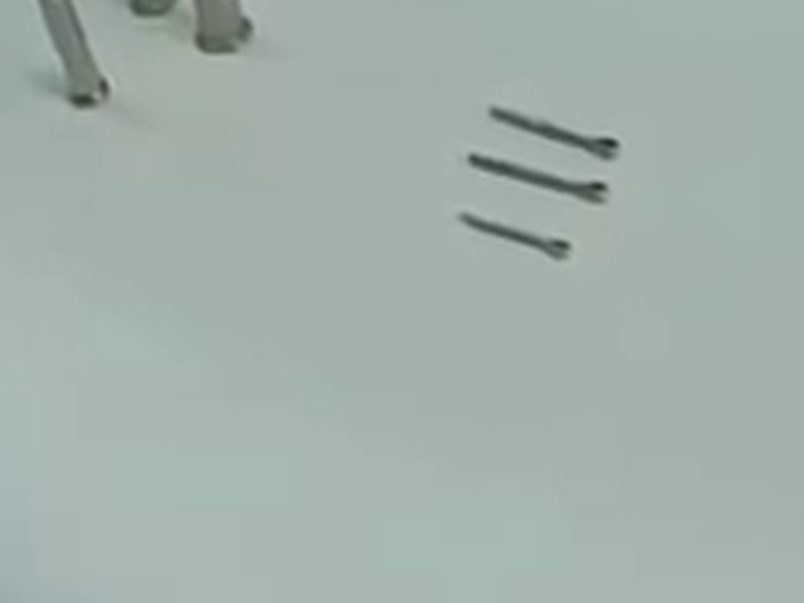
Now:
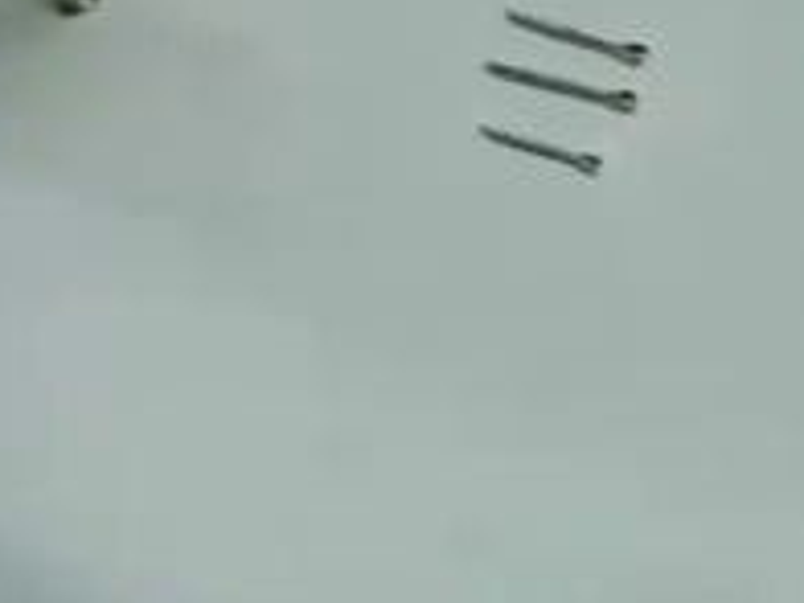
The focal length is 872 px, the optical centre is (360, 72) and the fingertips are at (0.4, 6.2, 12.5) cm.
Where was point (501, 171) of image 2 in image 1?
[480, 255]
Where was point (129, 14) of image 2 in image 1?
[139, 101]
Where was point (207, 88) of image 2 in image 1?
[210, 171]
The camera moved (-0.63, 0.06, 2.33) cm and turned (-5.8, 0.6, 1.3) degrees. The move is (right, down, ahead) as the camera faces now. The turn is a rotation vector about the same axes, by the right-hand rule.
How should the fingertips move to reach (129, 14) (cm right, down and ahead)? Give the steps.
Same point in image 1: (139, 101)
Lens distortion: small
With the camera's turn undone = (139, 101) rotated by (5.8, -0.6, -1.3) degrees = (129, 18)
Disparity in y = 18 - 14 = 4 px, too small to triangulate
Depth ~ 33.7 cm
Right of the camera ~ -9.2 cm
Down from the camera ~ -2.3 cm
From the fingertips = (right, down, depth) - fingertips = (-9.2, -2.3, 33.7) - (0.4, 6.2, 12.5) = (-9.6, -8.5, 21.2) cm
Between the fingers? no
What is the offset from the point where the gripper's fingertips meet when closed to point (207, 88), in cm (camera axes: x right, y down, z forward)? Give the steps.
Same point in image 1: (210, 171)
Lens distortion: small
With the camera's turn undone = (210, 171) rotated by (5.8, -0.6, -1.3) degrees = (203, 86)
Disparity in x = 203 - 207 = -4 px, too small to triangulate
Depth ~ 30.0 cm
Right of the camera = (x - centre x) * depth / focal length = (207 - 360) * 30.0 / 872 = -5.3 cm
Down from the camera = (y - centre y) * depth / focal length = (88 - 72) * 30.0 / 872 = 0.6 cm
From the fingertips = (right, down, depth) - fingertips = (-5.3, 0.6, 30.0) - (0.4, 6.2, 12.5) = (-5.7, -5.6, 17.5) cm
Between the fingers? no
